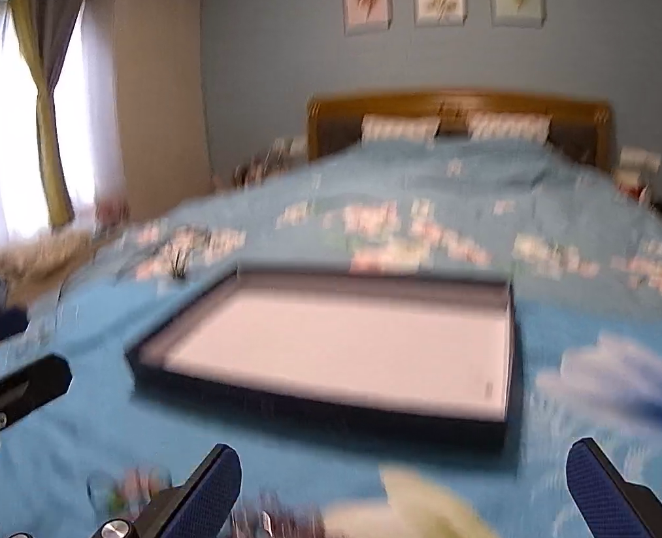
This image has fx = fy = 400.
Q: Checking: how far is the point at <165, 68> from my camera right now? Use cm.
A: 245.8 centimetres
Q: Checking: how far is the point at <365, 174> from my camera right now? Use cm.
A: 149.7 centimetres
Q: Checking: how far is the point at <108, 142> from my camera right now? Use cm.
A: 229.2 centimetres
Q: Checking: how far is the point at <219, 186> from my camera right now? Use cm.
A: 307.3 centimetres
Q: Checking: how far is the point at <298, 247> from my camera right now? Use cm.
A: 72.1 centimetres
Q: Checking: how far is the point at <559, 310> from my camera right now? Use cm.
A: 33.1 centimetres
